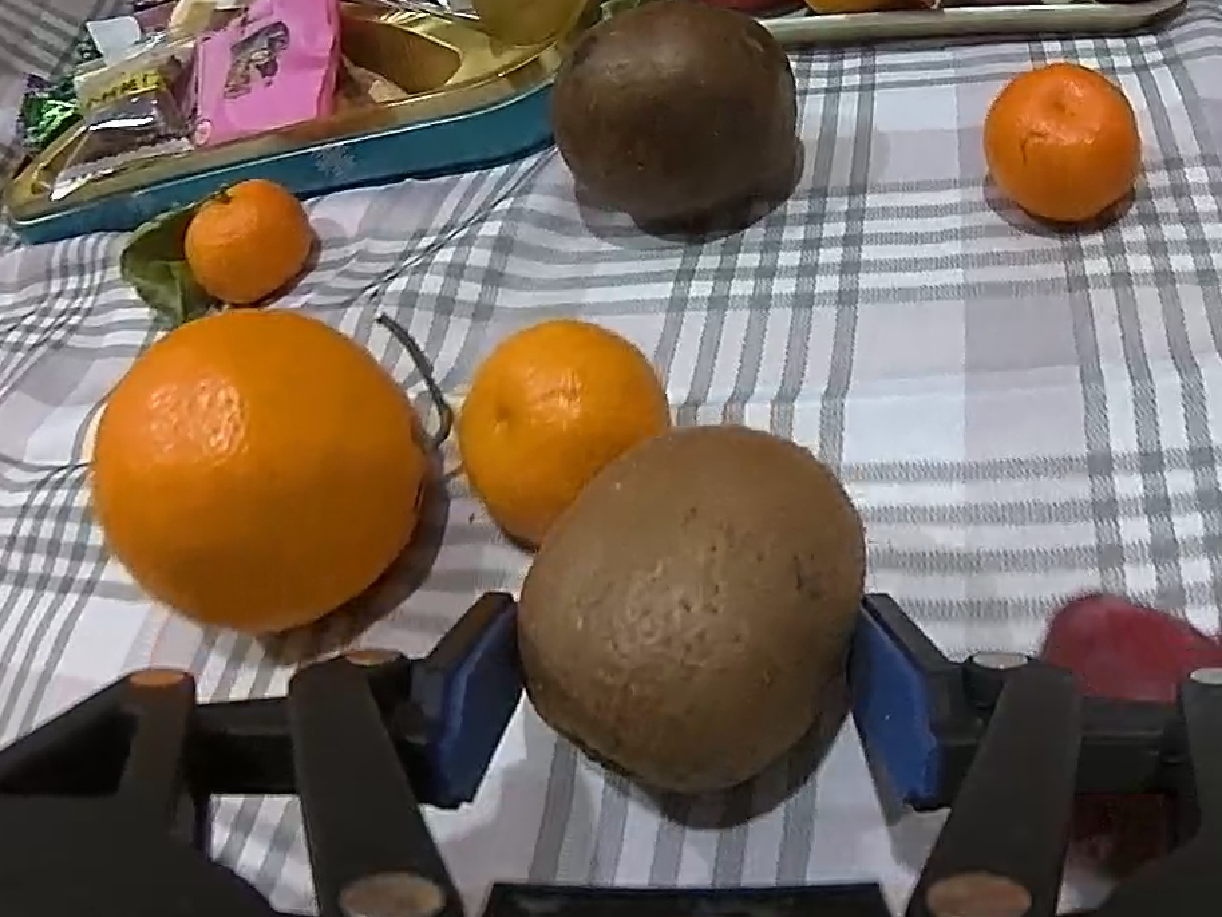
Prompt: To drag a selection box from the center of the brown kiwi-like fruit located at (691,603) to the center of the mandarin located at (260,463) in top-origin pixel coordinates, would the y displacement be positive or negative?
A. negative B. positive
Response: A.

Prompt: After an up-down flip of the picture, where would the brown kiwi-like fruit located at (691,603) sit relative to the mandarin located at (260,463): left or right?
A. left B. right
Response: B.

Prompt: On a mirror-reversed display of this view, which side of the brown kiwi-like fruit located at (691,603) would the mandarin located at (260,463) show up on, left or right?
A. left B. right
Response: B.

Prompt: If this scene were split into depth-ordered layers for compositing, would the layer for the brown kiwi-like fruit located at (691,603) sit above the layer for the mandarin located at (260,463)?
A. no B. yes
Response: B.

